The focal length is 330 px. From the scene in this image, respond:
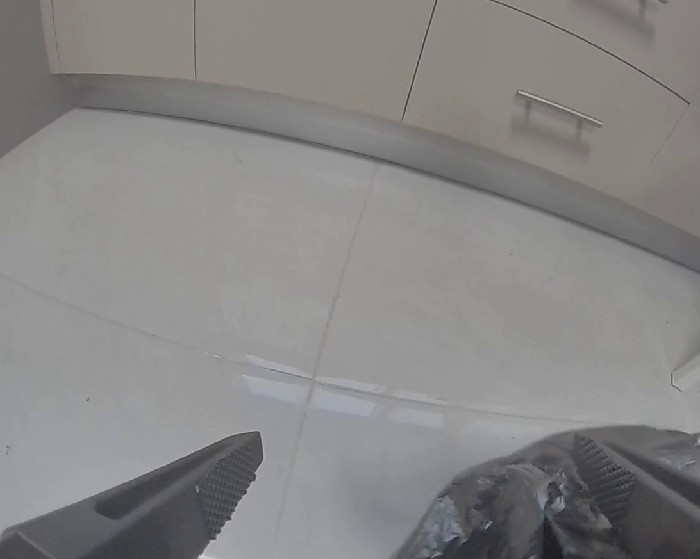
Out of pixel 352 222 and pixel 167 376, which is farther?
pixel 352 222

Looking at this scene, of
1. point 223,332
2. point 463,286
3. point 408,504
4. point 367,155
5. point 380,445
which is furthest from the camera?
point 367,155

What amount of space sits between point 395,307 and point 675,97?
574 mm

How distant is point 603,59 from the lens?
0.34 m

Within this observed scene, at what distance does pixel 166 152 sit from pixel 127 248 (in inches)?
9.91

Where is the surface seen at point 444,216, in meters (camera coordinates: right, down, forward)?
(0.160, -0.109, 0.545)

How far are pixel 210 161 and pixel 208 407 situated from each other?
17.02 inches

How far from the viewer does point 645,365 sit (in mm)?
377

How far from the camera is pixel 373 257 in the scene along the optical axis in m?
0.45

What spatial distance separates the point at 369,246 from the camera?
0.47 meters

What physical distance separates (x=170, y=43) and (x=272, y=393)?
59.7 centimetres

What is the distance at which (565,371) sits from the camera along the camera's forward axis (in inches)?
14.30

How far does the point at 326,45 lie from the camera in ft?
1.47

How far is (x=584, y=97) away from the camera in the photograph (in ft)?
1.30

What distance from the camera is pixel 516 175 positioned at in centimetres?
57.6

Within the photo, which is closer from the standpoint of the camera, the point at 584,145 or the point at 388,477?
the point at 388,477

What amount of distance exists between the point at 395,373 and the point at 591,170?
0.50 metres

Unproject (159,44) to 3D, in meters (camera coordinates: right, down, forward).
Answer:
(-0.354, -0.409, 0.483)

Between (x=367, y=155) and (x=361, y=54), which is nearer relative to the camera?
(x=361, y=54)

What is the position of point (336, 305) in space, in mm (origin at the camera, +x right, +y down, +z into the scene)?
(-16, 31, 393)

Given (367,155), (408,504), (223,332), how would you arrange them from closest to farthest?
1. (408,504)
2. (223,332)
3. (367,155)

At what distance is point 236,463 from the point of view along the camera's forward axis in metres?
0.09

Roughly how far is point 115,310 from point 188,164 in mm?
307
